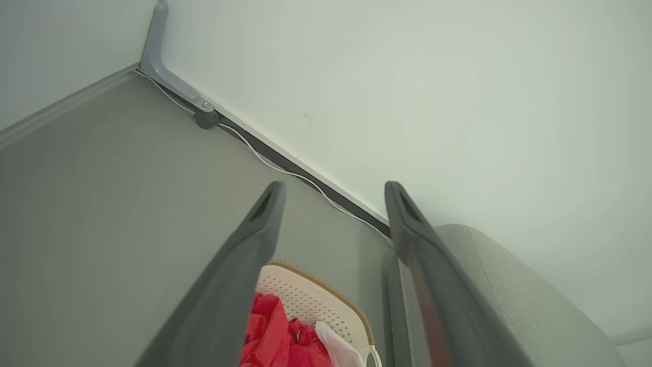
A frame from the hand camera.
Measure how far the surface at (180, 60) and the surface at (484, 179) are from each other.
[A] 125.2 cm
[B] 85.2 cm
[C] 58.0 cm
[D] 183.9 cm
[B] 85.2 cm
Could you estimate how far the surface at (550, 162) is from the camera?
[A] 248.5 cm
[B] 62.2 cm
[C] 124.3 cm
[B] 62.2 cm
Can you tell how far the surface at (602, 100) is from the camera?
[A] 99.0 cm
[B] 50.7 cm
[B] 50.7 cm
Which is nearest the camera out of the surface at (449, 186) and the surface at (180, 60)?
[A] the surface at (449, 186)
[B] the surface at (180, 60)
[B] the surface at (180, 60)
